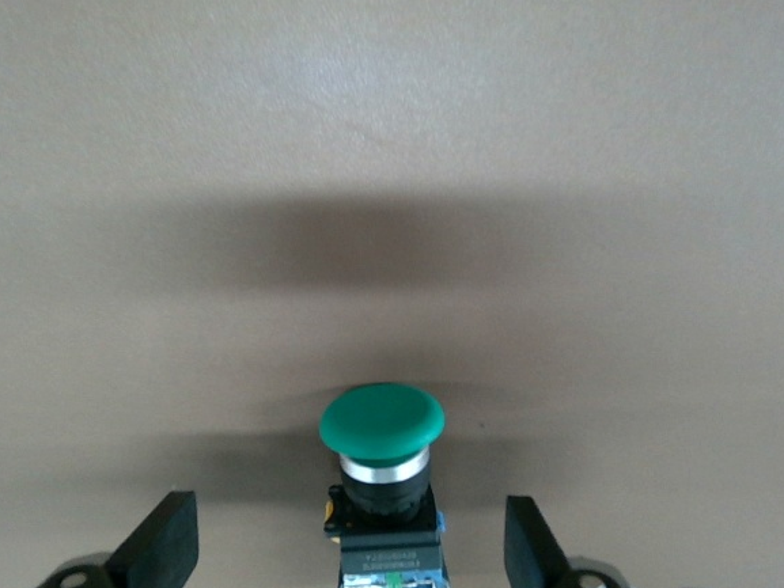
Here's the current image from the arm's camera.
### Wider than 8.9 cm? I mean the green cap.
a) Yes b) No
b

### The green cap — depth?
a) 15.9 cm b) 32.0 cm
a

